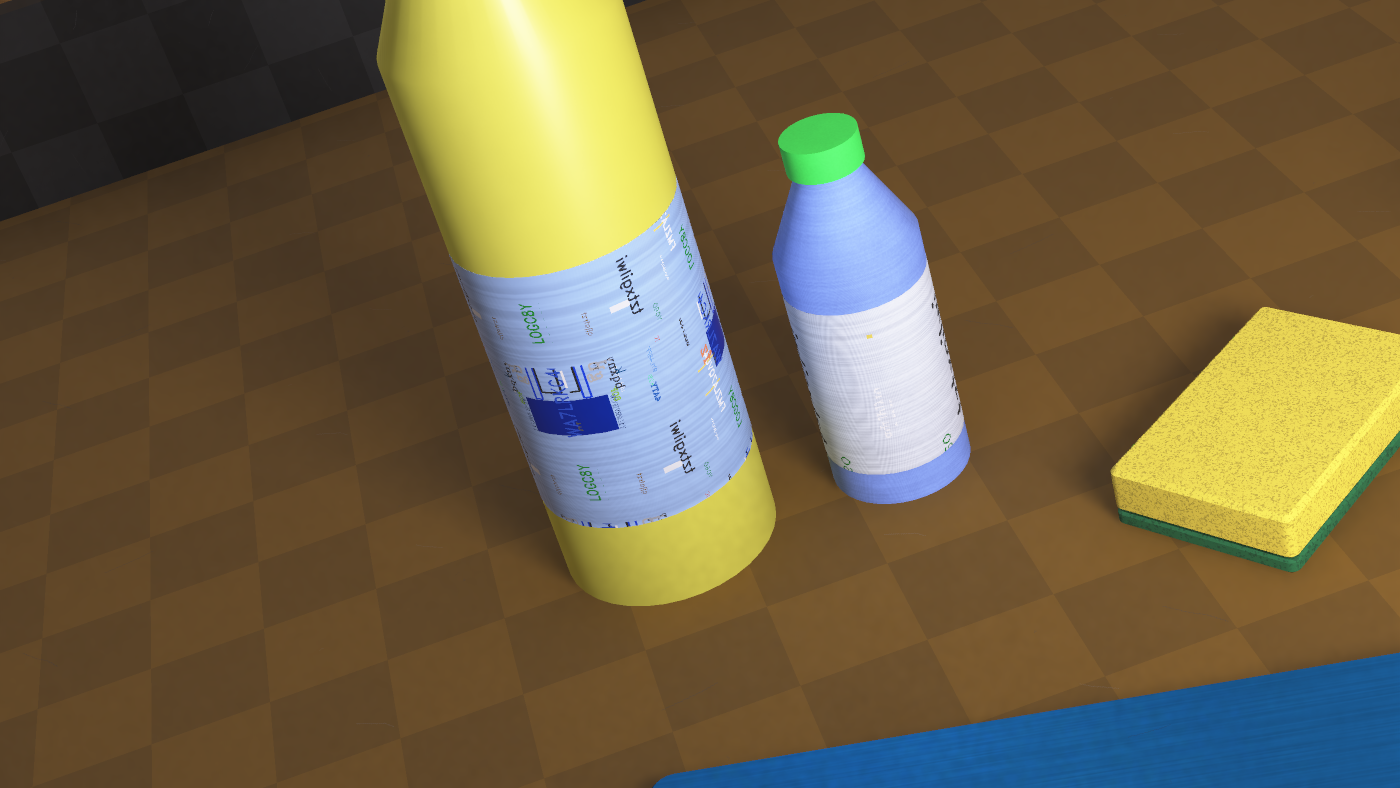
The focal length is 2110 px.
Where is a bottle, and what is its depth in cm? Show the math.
Location: (865, 320)
Endpoints: (815, 115), (907, 500)
Size in pixels = √((907 − 815)² + (500 − 115)²) = 396 px
Physical size ≈ 15.9 cm
Depth = focal length × physical size / size in pixels = 2110 × 15.9 / 396 = 84.7 cm
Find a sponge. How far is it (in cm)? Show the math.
Location: (1268, 440)
Endpoints: (1197, 377), (1353, 503)
Size in pixels = √((1353 − 1197)² + (503 − 377)²) = 201 px
Physical size ≈ 7.9 cm
Depth = focal length × physical size / size in pixels = 2110 × 7.9 / 201 = 82.9 cm
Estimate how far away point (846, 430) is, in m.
0.825
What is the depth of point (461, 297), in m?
1.068
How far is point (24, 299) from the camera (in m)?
1.197
